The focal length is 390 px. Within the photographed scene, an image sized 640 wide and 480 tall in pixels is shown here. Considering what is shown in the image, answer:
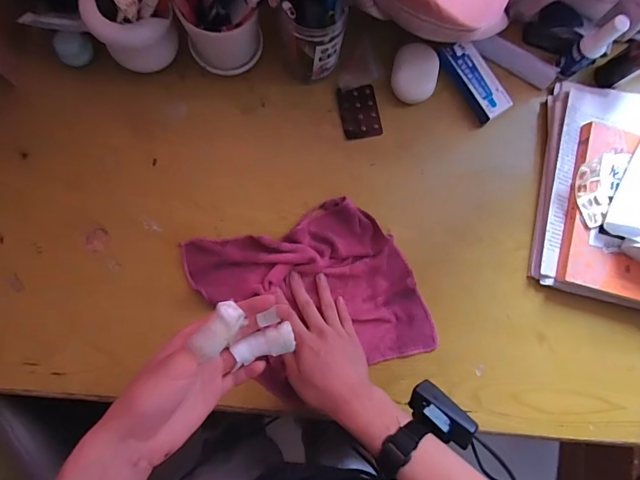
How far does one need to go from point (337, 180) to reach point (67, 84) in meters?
0.390

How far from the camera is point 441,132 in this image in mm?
569

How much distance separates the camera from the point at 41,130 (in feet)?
1.701

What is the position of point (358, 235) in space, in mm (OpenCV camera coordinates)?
(52, -7, 525)

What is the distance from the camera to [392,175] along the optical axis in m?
0.564

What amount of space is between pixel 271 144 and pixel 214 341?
329 millimetres

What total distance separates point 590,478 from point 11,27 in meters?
1.621

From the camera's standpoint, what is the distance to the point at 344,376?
430mm

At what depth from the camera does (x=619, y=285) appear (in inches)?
20.59

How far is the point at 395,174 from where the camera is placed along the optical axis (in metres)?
0.564

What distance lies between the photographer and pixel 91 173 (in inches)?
20.43

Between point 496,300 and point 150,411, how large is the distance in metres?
0.462

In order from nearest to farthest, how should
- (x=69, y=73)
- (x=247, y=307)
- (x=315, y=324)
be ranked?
(x=247, y=307), (x=315, y=324), (x=69, y=73)

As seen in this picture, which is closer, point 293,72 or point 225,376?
point 225,376

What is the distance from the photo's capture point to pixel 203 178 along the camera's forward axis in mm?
527

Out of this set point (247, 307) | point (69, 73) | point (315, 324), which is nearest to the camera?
point (247, 307)

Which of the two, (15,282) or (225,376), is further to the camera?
(15,282)

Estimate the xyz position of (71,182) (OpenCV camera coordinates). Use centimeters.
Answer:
(-32.9, -7.6, 51.5)

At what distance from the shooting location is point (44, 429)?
51.4 cm

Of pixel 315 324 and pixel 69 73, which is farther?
pixel 69 73

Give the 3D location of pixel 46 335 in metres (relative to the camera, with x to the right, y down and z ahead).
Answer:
(-0.341, 0.118, 0.485)

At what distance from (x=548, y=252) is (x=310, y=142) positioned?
1.200 feet

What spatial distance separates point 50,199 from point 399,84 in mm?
495
